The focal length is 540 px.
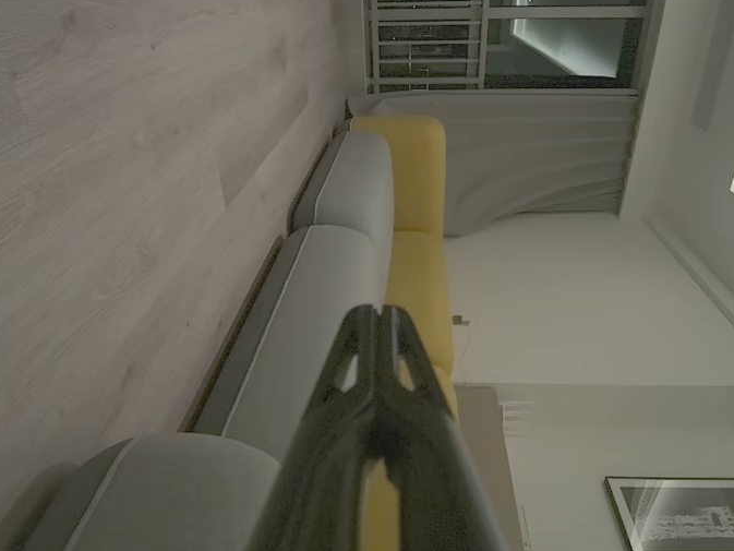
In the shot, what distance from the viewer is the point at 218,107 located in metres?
1.367

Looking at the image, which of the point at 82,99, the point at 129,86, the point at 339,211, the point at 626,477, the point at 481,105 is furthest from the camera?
the point at 481,105

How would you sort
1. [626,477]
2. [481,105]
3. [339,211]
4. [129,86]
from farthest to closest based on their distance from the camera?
1. [481,105]
2. [626,477]
3. [339,211]
4. [129,86]

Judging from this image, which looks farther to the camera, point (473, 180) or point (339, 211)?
point (473, 180)

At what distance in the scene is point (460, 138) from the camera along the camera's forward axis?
146.71 inches

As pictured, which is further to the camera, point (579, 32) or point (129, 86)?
point (579, 32)

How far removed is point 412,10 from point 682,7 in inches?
71.13

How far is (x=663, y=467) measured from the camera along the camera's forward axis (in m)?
2.461

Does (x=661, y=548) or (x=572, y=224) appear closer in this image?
(x=661, y=548)

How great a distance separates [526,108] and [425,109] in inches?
27.90

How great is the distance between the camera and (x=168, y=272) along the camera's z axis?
111.4cm

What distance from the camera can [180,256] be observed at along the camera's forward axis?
1.165 metres

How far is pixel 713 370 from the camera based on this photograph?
2.611 metres

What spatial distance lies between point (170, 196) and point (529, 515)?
6.472ft

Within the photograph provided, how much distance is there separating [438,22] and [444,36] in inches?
4.11

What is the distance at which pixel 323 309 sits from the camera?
1494mm

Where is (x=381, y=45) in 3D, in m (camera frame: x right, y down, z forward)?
(0.097, -1.675, 3.795)

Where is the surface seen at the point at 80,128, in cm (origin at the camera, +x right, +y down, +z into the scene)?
(-43.4, -22.4, 80.8)

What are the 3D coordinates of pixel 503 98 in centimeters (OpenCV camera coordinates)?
(94.6, -124.0, 363.6)

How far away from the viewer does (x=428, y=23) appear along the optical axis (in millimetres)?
3714

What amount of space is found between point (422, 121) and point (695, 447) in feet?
7.357

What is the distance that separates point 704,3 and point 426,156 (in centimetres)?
221.3

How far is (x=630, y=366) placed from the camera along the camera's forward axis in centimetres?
263.8
